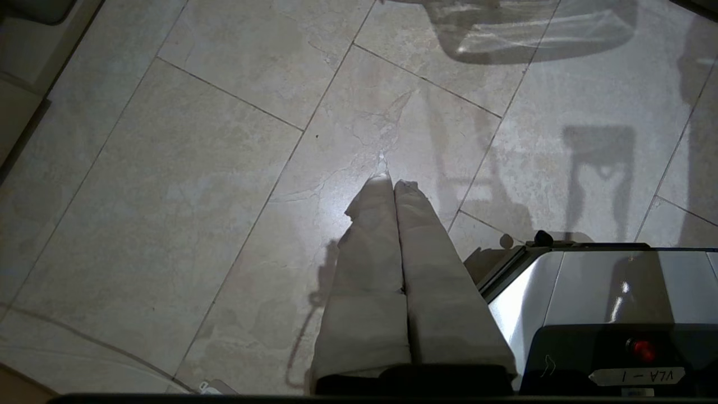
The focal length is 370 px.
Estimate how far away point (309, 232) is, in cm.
70.7
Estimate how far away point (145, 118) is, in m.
0.719
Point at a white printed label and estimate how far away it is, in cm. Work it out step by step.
Location: (636, 375)
Endpoints: (589, 378), (684, 376)
Apparent size = √((684 - 589)² + (378 - 376)²) = 95 px
True size ≈ 12.0 cm
Depth = focal length × true size / apparent size = 370 × 12.0 / 95 = 46.7 cm
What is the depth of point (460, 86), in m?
0.730
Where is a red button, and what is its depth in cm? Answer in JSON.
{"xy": [643, 348], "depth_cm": 44.6}
